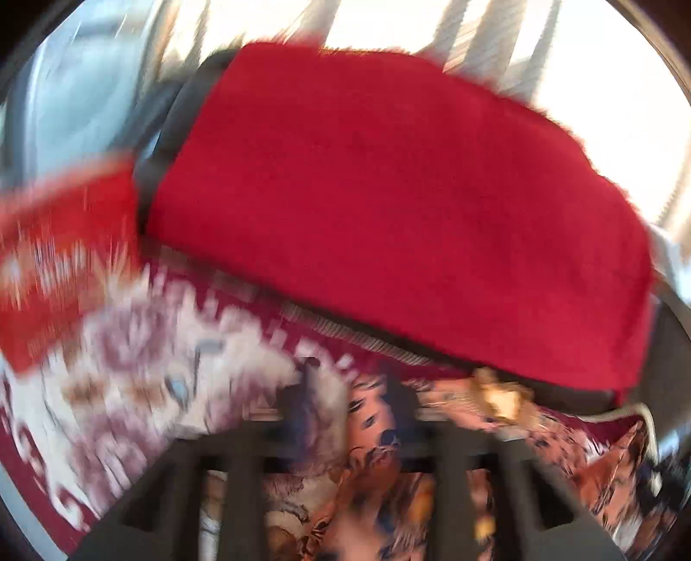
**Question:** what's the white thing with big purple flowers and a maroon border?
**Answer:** It's a floral-print cloth, like a blanket or cover.

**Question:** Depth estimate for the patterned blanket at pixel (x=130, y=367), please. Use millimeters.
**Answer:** 226 millimetres.

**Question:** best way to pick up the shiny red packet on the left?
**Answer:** pinch an edge gently, don't crush it

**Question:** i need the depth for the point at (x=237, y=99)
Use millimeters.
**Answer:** 395 millimetres.

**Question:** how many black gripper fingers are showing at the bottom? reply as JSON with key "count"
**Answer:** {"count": 2}

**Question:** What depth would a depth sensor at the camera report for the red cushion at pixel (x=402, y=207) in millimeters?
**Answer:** 401 millimetres.

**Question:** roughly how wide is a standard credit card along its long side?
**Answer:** It's about 8.6 cm along the long side.

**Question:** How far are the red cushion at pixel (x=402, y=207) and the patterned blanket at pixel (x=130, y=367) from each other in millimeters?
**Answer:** 444 millimetres.

